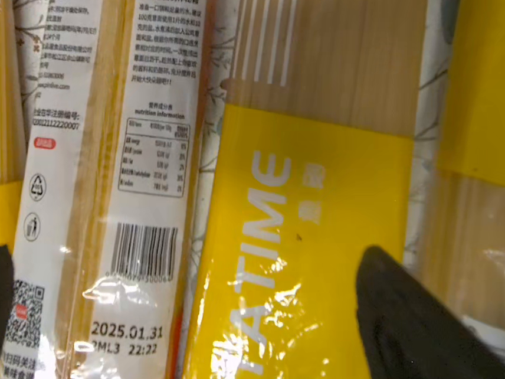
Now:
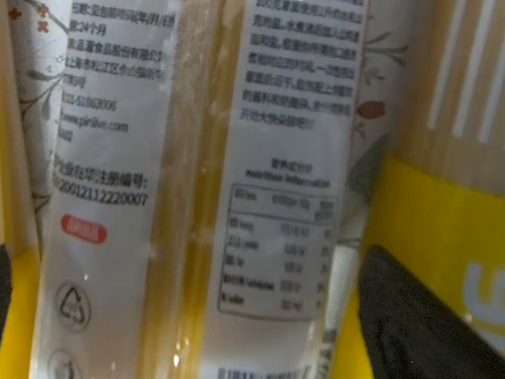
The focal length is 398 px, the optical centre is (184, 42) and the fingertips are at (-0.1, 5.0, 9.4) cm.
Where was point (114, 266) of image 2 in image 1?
[58, 162]
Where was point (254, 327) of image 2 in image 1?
[138, 199]
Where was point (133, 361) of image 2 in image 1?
[68, 216]
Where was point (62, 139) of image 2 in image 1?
[36, 98]
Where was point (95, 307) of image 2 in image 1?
[48, 185]
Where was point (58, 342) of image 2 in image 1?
[30, 208]
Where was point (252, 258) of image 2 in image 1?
[137, 159]
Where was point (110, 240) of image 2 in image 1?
[57, 147]
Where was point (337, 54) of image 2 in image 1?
[185, 42]
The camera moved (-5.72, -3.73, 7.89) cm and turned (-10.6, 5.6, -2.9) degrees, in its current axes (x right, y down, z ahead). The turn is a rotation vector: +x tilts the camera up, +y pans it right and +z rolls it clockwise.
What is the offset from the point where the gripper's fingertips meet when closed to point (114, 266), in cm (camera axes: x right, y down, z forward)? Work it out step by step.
Same point in image 1: (58, 162)
Lens distortion: small
Corrected for the turn = (58, 162) rotated by (10.6, -5.6, 2.9) degrees = (15, 81)
Shift in y = 81 − 266 = -185 px
Pixels from centre = 81 − 42 = 39 px
Depth = (focal length × move down − pixels from centre × move ahead) / shift = (398 × (-3.73) − 39 × 7.89) / (-185) = (-1484.54 − 307.71) / (-185) = -1792.25 / (-185) = 9.7 cm
Right of the camera ≈ -1.7 cm
Down from the camera ≈ 5.1 cm
Offset = (right, down, depth) − fingertips = (-1.7, 5.1, 9.7) − (-0.1, 5.0, 9.4) = (-1.6, 0.1, 0.3) cm
Between the fingers? yes
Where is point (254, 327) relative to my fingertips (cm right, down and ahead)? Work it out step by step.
Same point in image 1: (138, 199)
Lens distortion: small
Corrected for the turn = (138, 199) rotated by (10.6, -5.6, 2.9) degrees = (96, 117)
Shift in y = 117 − 327 = -210 px
Pixels from centre = 117 − 42 = 75 px
Depth = (focal length × move down − pixels from centre × move ahead) / shift = (398 × (-3.73) − 75 × 7.89) / (-210) = (-1484.54 − 591.75) / (-210) = -2076.29 / (-210) = 9.9 cm
Right of the camera ≈ 1.8 cm
Down from the camera ≈ 6.6 cm
Offset = (right, down, depth) − fingertips = (1.8, 6.6, 9.9) − (-0.1, 5.0, 9.4) = (1.9, 1.6, 0.5) cm
Between the fingers? maybe
